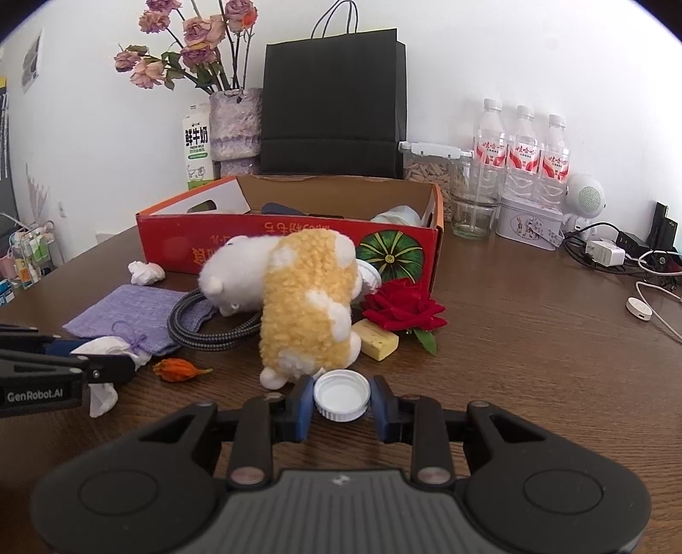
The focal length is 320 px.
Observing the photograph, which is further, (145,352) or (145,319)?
(145,319)

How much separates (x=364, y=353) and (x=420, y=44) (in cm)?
58.0

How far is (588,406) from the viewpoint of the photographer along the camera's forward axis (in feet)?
0.539

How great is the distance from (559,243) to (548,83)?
0.319m

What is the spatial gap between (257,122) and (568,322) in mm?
604

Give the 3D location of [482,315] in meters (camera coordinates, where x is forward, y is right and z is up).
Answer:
(0.260, 0.123, -0.006)

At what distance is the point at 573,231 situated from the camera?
454mm

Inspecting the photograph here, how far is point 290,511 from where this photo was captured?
4.6cm

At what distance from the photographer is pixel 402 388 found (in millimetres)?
191

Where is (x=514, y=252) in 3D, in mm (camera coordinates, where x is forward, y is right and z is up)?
(392, 240, 77)

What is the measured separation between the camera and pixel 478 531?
0.040 meters

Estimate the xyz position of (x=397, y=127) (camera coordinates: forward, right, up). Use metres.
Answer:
(0.444, 0.088, 0.289)

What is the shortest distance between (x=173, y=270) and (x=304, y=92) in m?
0.377

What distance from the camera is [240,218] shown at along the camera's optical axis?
26.5 cm

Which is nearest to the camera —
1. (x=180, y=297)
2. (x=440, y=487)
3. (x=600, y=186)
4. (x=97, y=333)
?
(x=440, y=487)

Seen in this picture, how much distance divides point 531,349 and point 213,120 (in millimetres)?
651

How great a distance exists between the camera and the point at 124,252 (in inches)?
15.70

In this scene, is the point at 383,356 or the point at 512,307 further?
the point at 512,307

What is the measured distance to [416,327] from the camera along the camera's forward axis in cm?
21.9

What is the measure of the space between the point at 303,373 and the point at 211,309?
125mm

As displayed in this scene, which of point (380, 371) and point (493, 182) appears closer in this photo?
point (380, 371)

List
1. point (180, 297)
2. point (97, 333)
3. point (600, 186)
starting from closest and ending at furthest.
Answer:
1. point (97, 333)
2. point (180, 297)
3. point (600, 186)

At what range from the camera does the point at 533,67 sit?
37.3 centimetres
